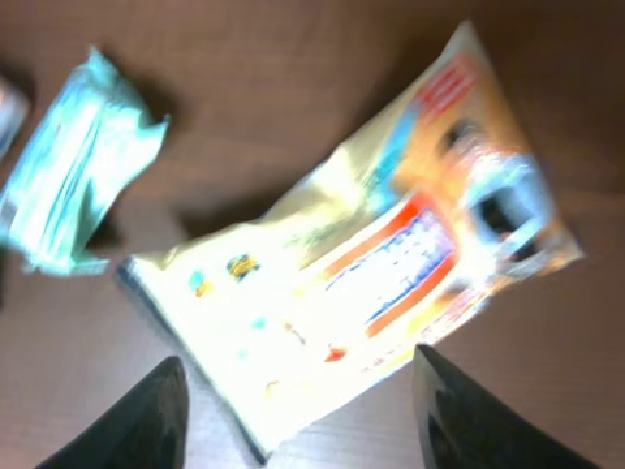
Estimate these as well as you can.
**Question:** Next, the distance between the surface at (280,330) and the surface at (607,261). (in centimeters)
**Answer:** Best guess: 19.2 centimeters.

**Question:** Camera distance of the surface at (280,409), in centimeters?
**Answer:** I'd say 22.2 centimeters.

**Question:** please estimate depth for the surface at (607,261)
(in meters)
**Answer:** I'd estimate 0.250 meters.

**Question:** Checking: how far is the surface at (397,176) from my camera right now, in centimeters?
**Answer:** Maybe 20.1 centimeters.

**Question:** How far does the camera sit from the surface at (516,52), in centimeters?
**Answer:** About 24.1 centimeters.

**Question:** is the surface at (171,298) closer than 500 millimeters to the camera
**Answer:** Yes.

